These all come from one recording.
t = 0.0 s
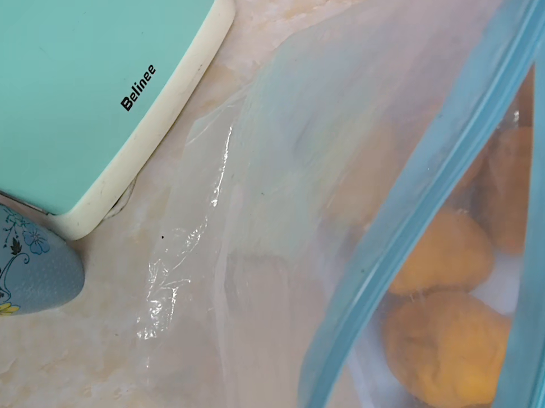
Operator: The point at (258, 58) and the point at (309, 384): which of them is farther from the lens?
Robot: The point at (258, 58).
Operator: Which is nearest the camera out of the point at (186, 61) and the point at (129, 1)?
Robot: The point at (129, 1).
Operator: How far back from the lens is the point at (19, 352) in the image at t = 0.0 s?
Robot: 34 cm.
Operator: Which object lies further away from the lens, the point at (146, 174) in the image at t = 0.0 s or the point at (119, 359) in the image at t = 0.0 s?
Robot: The point at (146, 174) in the image at t = 0.0 s.
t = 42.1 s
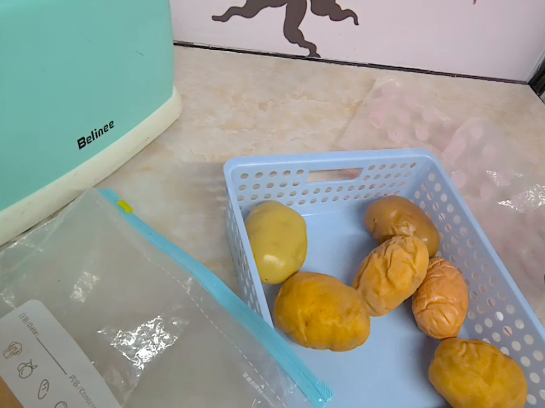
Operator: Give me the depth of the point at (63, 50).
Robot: 31 cm.
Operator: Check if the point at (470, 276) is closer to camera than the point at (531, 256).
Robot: Yes.
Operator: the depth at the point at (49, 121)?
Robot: 32 cm.
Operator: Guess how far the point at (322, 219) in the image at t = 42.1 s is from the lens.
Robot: 44 cm.
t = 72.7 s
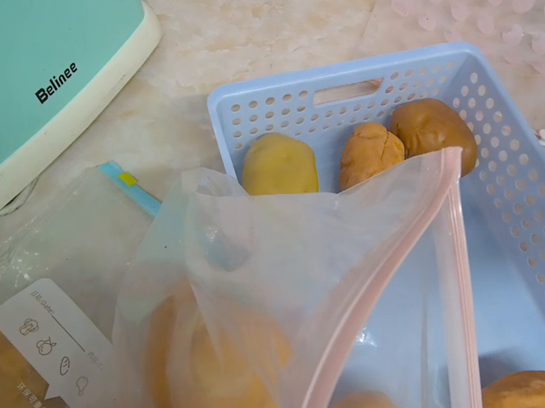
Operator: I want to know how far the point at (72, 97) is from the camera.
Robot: 35 cm.
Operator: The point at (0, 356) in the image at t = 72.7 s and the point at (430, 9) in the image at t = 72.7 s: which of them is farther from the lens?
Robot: The point at (430, 9) in the image at t = 72.7 s.
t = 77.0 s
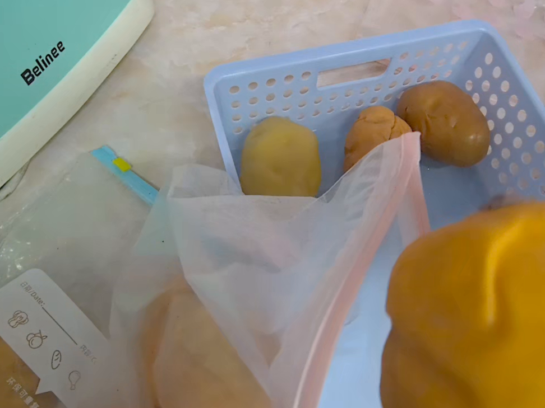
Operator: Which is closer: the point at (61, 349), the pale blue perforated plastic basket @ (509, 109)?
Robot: The point at (61, 349).
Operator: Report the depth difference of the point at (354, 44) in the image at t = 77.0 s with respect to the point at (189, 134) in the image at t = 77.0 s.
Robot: -5 cm.
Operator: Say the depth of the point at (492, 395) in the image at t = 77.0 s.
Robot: 6 cm.
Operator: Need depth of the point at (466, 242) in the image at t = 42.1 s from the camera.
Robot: 40 cm.
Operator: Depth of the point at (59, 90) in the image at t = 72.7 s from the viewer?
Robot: 33 cm.
